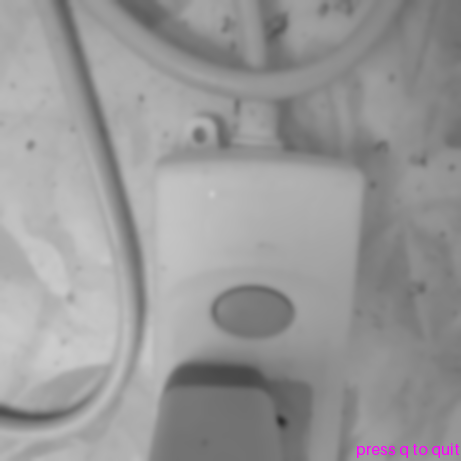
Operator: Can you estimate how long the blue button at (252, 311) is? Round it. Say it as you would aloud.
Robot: two centimetres
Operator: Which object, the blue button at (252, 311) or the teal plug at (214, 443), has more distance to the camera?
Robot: the blue button
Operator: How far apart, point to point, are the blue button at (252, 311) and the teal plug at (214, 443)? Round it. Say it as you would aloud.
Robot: three centimetres
